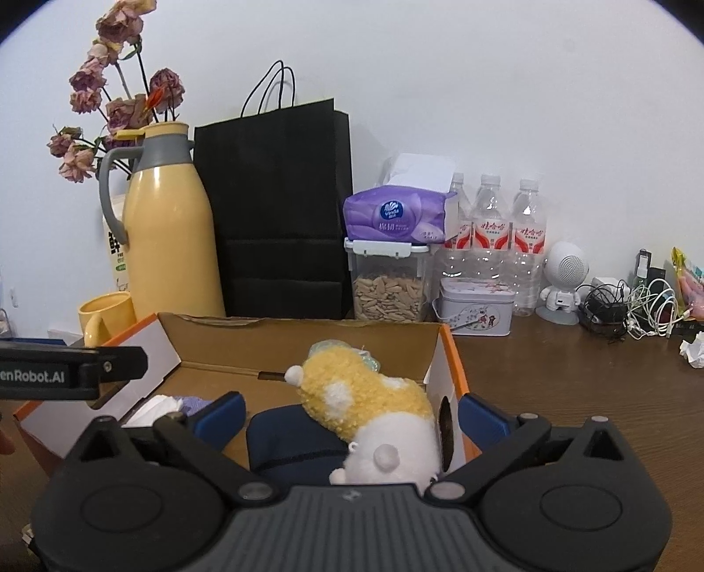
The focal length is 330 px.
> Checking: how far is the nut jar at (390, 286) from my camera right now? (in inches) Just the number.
17.0
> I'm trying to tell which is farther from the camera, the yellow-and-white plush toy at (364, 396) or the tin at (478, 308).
tin
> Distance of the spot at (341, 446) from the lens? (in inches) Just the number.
8.4
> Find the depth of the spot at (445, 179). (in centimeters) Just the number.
41.0
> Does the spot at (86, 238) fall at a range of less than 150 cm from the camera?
yes
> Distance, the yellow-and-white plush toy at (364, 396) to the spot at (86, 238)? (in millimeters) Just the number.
924
